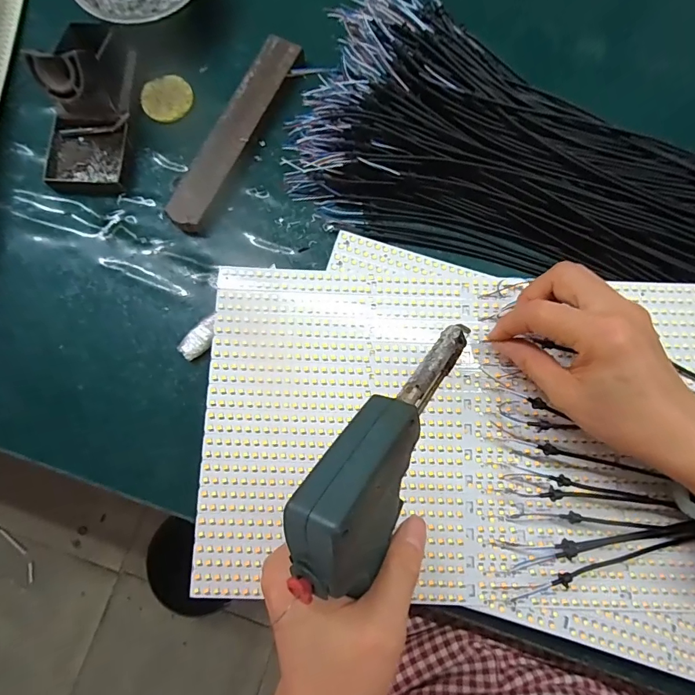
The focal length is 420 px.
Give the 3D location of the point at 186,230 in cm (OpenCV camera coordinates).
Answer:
(-14.4, -10.3, 38.1)

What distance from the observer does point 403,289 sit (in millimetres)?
322

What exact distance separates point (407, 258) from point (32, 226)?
1.110 feet

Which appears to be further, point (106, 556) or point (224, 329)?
point (106, 556)

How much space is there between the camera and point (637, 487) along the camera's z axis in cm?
28.9

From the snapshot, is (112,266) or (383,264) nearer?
(383,264)

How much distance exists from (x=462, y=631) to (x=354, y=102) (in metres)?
0.450

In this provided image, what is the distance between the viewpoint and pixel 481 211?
367 millimetres

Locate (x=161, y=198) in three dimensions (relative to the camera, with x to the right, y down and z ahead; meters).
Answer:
(-0.170, -0.135, 0.390)

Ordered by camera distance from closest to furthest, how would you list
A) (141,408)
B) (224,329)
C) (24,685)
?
(224,329)
(141,408)
(24,685)

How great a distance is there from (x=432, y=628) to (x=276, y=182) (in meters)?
0.430

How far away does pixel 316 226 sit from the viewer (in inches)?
14.92

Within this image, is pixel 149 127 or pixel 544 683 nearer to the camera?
pixel 544 683

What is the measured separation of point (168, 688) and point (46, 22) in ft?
4.213

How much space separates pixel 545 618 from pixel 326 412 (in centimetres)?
20.3

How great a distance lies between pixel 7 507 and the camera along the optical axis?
93.9 cm

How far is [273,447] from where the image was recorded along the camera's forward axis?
11.71 inches

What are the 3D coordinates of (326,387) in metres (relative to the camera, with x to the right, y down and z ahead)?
(-0.015, 0.030, 0.306)

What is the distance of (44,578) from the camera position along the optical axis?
1.007 m

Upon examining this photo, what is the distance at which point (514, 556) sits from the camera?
0.281 m

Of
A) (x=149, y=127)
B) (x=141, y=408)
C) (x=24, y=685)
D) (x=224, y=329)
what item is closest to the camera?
(x=224, y=329)

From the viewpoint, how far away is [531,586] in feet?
0.907

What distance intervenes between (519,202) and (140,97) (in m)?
0.362
